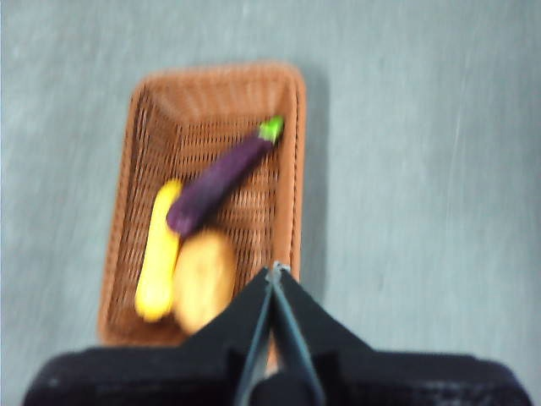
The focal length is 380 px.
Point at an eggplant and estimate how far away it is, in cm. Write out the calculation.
Position in the image: (221, 176)
Edges: (170, 228), (282, 117)
Apparent size = √((282 − 170)² + (228 − 117)²) = 158 px
Real size ≈ 17.0 cm
Depth = focal length × real size ÷ apparent size = 380 × 17.0 ÷ 158 = 40.9 cm
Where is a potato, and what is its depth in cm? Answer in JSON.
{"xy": [203, 280], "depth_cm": 35.4}
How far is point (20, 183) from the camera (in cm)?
49.5
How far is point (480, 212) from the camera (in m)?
0.393
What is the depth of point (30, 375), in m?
0.432
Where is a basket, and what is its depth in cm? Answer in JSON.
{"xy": [286, 169], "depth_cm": 39.0}
